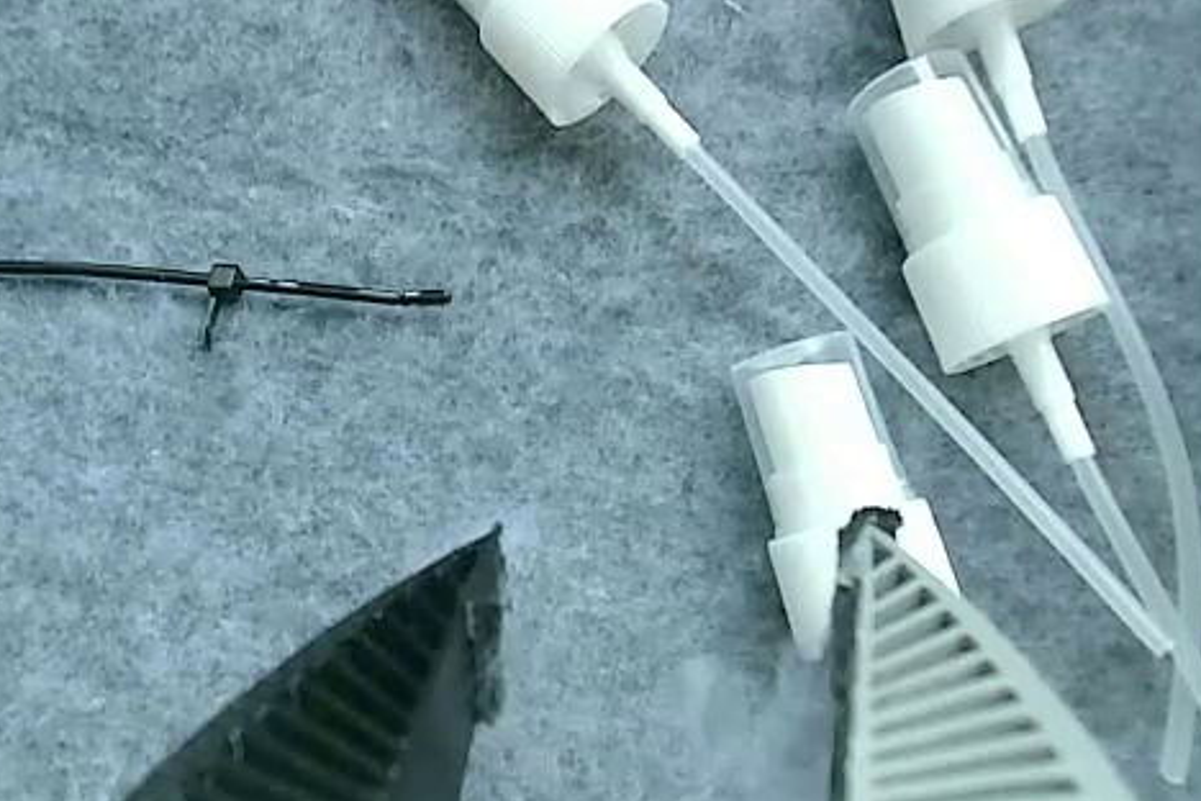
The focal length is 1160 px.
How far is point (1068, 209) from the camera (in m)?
0.166
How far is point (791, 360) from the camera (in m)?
0.169
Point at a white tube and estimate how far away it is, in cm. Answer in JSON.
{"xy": [704, 165], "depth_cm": 16.9}
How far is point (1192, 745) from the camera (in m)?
0.160
